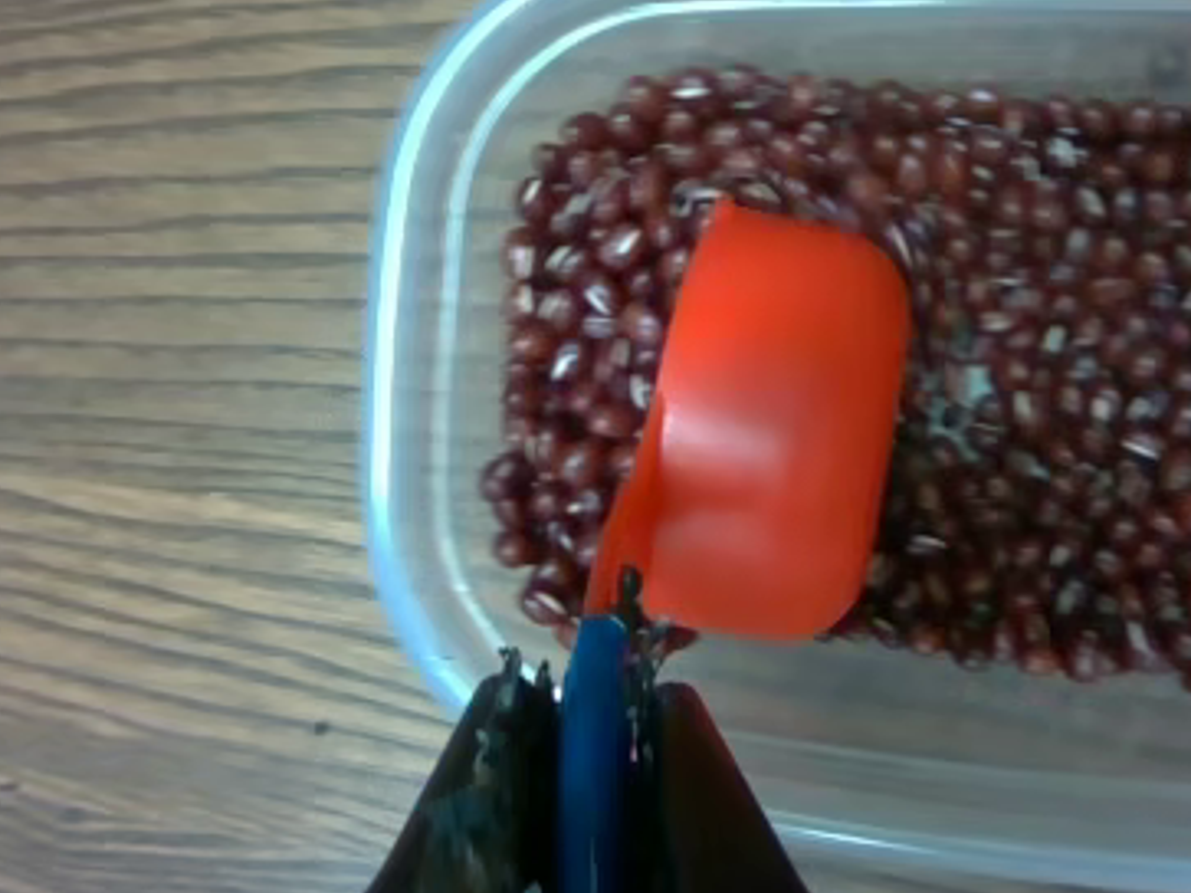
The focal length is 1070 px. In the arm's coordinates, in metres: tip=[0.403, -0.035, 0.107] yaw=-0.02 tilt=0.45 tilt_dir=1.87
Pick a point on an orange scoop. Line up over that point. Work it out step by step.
Orange scoop: at (743, 520)
Spot straight below the gripper: (676, 606)
Error right in the image ≈ 0.009 m
Error up in the image ≈ 0.011 m
Image right, in the arm's axes = (cos(yaw), sin(yaw)) = (cos(-0.02), sin(-0.02)) = (1.000, -0.020)
Image up, in the arm's axes = (-sin(yaw), cos(yaw)) = (0.020, 1.000)
Move = error right × image right + error up × image up = 0.009 × (1.000, -0.020) + 0.011 × (0.020, 1.000) = (0.009, 0.011) m
Target = tip + move = (0.403, -0.035) + (0.009, 0.011) = (0.412, -0.024) m
Distance to move = √(0.009² + 0.011²) = 0.014 m
Lined up before moving (within 0.02 m)? 0.014 < 0.02, so yes
